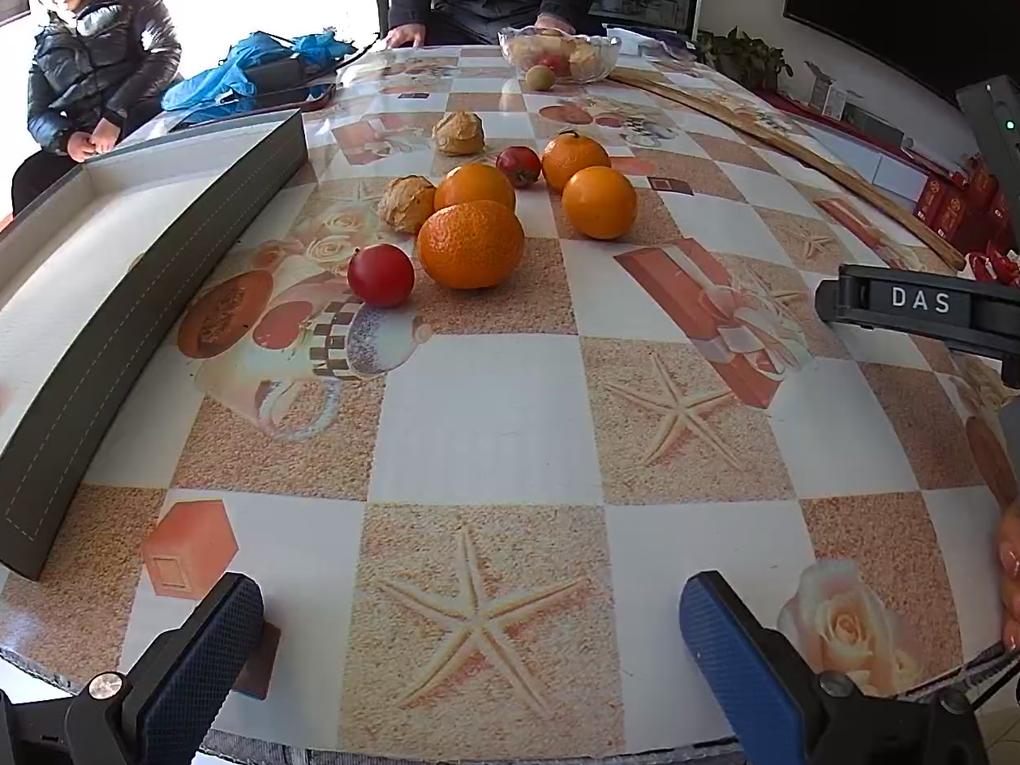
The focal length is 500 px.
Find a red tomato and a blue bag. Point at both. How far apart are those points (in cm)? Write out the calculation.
Red tomato: at (381, 275), depth ~ 16.4 cm
Blue bag: at (216, 82), depth ~ 39.1 cm
Difference across the image ~ 41.4 cm
Depth difference = 39.1 - 16.4 = 22.7 cm
Straight-line distance = sqrt(difference across the image**2 + depth difference**2) = sqrt(41.4**2 + 22.7**2) = 47.2 cm
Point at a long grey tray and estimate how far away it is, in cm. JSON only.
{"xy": [101, 314], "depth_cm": 13.1}
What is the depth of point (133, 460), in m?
0.137
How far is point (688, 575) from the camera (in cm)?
11.5
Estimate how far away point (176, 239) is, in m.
0.165
